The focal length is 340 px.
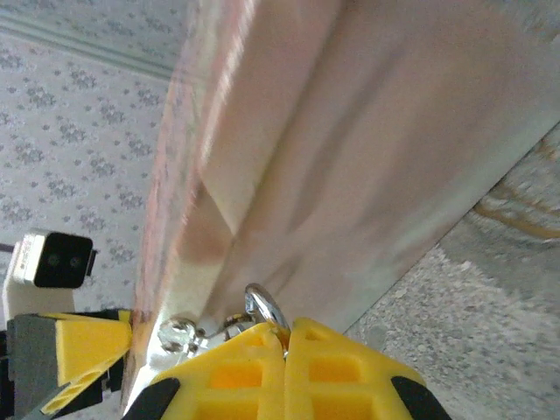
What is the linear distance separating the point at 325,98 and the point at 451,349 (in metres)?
0.089

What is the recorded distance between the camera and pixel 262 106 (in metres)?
0.065

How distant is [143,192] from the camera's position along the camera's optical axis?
29.36 inches

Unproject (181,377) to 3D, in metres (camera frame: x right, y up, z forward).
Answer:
(-0.019, -0.032, 0.065)

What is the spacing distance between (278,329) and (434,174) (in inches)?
2.34

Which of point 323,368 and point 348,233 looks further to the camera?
point 348,233

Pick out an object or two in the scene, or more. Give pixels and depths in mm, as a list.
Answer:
- key (263, 305): 97 mm

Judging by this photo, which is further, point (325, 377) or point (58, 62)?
point (58, 62)

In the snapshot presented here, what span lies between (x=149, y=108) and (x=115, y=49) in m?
0.131

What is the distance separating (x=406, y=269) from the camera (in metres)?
0.128

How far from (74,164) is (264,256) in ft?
2.398

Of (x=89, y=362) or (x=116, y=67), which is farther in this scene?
(x=116, y=67)

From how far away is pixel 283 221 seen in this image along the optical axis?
9.2cm

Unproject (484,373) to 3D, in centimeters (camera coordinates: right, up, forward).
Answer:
(5.8, -4.7, 9.7)

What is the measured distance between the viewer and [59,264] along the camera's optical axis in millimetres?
253

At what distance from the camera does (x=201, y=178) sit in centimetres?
7.4

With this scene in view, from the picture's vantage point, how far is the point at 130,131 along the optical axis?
74.1 centimetres

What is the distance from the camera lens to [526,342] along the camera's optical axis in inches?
3.47
